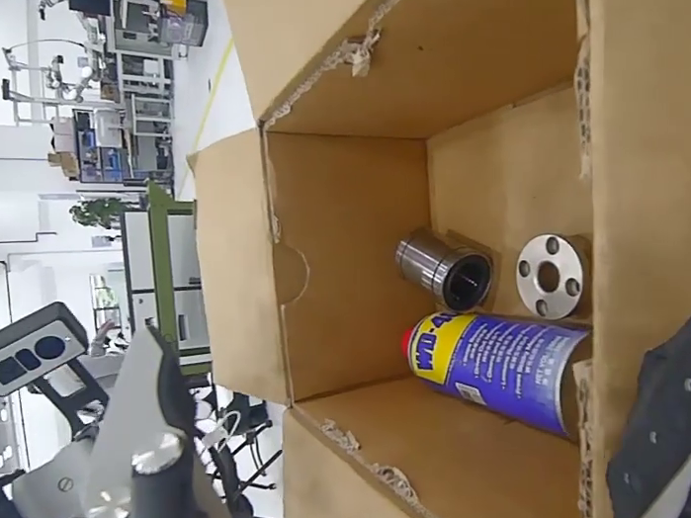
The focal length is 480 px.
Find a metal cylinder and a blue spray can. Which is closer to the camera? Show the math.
Metal cylinder: at (444, 273), depth ≈ 36.0 cm
Blue spray can: at (501, 367), depth ≈ 29.5 cm
Comparison: 29.5 < 36.0
Closer: blue spray can
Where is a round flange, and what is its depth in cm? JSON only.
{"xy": [554, 279], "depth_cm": 31.8}
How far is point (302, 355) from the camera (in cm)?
39.4
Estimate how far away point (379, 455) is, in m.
0.296
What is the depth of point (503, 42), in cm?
22.8
